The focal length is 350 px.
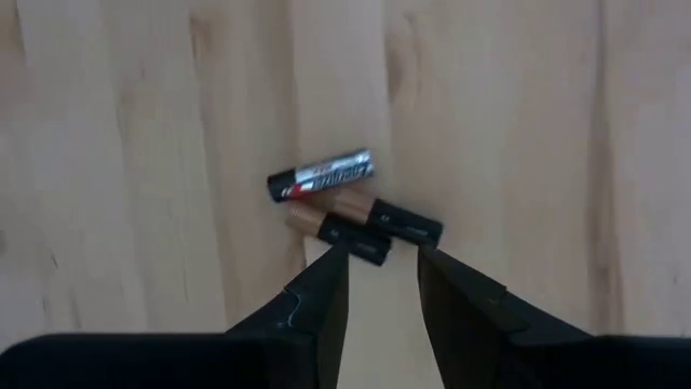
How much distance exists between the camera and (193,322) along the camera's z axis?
18.4cm

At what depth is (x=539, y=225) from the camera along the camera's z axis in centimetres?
15.5

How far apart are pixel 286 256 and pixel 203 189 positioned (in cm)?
5.4

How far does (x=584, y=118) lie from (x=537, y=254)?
0.062m

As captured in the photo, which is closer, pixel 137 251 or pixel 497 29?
pixel 497 29

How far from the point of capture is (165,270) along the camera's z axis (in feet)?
0.601

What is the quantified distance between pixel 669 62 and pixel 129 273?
0.270 metres

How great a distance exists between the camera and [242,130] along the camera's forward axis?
0.169 m

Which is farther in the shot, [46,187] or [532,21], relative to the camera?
[46,187]

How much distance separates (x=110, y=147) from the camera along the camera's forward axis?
17.9 cm

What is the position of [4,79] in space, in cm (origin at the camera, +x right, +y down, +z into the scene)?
(-18.1, -6.2, 18.3)

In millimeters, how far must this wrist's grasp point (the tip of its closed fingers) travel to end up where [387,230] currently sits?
47

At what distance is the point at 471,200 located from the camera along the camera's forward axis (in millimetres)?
158

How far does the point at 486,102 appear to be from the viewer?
15.2 cm

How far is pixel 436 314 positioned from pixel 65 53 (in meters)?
0.215

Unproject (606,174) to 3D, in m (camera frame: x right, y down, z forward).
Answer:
(0.111, -0.010, 0.149)

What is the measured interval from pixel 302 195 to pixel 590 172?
0.127m

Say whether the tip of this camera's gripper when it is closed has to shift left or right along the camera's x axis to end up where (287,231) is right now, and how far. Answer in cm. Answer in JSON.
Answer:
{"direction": "left", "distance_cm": 4.0}

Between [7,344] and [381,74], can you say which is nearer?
[381,74]

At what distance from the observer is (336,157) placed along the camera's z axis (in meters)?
0.161

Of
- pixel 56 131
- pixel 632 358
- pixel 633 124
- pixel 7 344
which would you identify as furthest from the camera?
pixel 7 344

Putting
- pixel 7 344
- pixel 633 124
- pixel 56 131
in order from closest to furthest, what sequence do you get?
1. pixel 633 124
2. pixel 56 131
3. pixel 7 344

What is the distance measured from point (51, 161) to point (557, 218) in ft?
0.836

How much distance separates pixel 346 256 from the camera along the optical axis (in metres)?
0.092

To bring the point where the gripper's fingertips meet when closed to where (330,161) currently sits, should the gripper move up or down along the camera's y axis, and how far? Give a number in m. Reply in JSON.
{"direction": "up", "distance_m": 0.035}

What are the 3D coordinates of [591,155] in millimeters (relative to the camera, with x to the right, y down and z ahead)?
(104, -18, 149)

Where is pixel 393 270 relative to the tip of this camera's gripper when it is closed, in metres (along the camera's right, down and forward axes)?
(0.011, 0.016, 0.057)
